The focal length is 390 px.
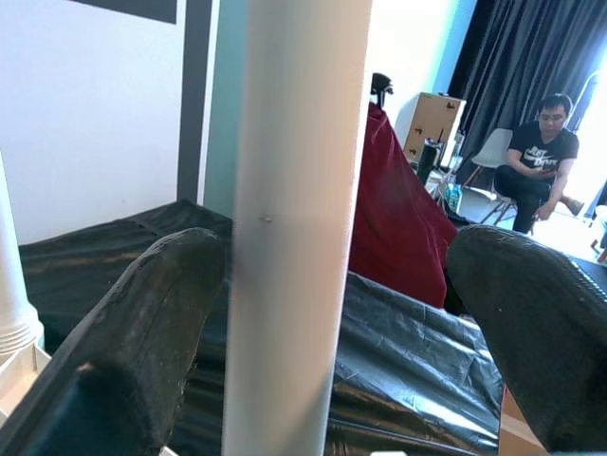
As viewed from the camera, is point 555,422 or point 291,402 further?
point 291,402

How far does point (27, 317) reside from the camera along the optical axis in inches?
15.58

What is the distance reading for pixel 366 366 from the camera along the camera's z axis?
52.7 cm

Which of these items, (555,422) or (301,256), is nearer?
(555,422)

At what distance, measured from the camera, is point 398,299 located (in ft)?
2.298

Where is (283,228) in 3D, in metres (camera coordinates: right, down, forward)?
(-0.006, 0.000, 0.093)

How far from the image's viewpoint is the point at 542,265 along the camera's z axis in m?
0.070

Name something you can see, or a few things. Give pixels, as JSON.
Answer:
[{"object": "person", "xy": [537, 161]}]

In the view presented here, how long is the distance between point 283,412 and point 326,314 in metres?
0.028

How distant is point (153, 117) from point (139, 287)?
0.832 metres

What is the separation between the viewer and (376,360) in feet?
1.781

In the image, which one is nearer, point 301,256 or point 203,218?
point 301,256

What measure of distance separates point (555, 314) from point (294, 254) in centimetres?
5.4

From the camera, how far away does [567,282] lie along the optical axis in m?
0.067

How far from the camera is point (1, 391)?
371 millimetres

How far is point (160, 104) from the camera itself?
2.671 ft

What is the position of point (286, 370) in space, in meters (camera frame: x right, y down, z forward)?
(-0.005, 0.037, 0.100)
